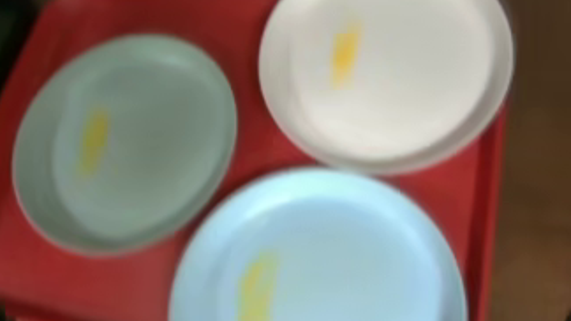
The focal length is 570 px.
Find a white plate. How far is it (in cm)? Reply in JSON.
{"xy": [386, 46], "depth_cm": 44.8}
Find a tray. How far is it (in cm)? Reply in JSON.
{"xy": [94, 298], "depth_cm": 41.2}
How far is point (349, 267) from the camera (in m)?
0.383
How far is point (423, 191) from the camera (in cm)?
40.2
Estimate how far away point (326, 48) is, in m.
0.457
